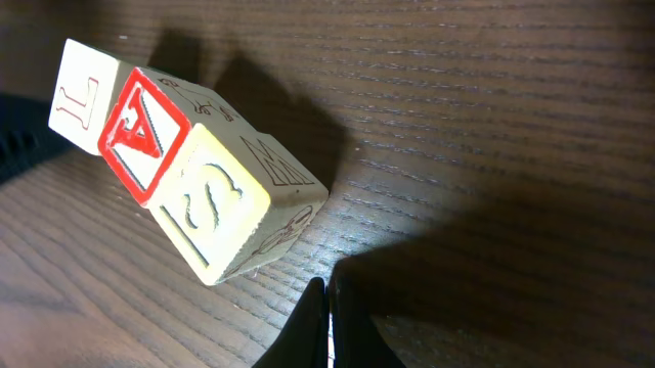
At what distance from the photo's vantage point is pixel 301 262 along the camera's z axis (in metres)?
0.10

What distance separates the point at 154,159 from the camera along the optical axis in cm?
8.8

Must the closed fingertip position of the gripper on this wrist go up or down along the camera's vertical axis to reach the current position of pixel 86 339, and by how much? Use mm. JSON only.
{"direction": "down", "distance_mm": 39}

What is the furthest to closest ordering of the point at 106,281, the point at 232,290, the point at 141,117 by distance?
the point at 106,281
the point at 232,290
the point at 141,117

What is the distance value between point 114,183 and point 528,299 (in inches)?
6.15

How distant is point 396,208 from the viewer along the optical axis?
0.09 m

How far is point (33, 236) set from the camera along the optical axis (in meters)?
0.17

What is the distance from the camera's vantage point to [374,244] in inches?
3.67

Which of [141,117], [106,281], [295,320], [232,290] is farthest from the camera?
[106,281]

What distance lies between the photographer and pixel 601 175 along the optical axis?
7.1 centimetres

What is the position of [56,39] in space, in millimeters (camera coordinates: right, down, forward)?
(-131, -70, 161)

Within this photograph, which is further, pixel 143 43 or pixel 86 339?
pixel 86 339

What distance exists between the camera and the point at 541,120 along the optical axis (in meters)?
0.08

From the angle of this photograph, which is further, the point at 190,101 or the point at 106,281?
the point at 106,281

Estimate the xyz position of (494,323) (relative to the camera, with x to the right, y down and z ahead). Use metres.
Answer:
(0.042, 0.034, 0.080)

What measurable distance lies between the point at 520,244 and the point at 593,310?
1.9 cm

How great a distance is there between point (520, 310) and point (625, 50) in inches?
2.41

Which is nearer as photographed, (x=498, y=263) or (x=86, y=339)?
(x=498, y=263)

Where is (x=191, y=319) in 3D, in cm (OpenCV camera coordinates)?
(-5.0, 5.1, 12.4)

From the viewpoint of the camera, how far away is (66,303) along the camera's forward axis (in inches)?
6.32

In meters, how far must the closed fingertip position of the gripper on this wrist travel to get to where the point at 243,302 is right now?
0.03

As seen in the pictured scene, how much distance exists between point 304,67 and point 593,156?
0.08m

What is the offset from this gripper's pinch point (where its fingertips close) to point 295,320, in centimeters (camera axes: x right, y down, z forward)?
(-0.6, -0.7, -2.7)

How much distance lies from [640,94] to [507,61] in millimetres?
26

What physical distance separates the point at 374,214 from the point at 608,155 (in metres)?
0.05

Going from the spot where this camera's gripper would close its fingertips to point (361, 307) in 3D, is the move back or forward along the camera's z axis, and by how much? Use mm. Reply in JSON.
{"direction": "back", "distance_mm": 21}

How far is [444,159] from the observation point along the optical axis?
85 mm
